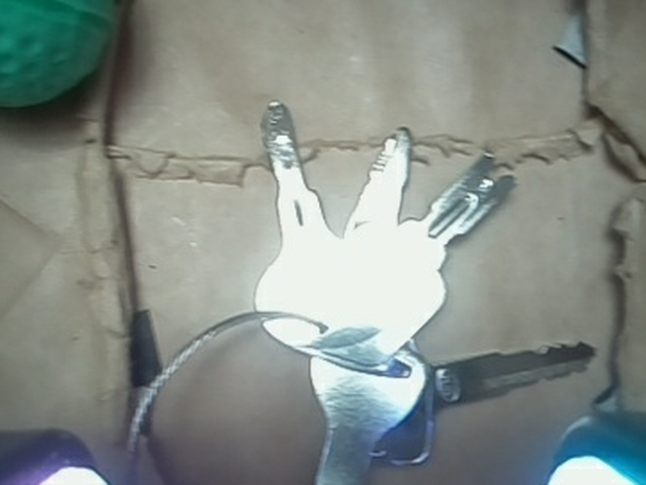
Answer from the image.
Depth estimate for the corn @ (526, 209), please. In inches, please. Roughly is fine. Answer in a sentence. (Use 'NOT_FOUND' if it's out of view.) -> NOT_FOUND
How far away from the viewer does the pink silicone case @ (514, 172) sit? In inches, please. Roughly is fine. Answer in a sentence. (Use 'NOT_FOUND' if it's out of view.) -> NOT_FOUND
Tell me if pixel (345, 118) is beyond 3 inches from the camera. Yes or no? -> yes
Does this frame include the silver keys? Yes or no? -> yes
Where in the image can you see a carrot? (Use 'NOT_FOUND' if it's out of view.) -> NOT_FOUND
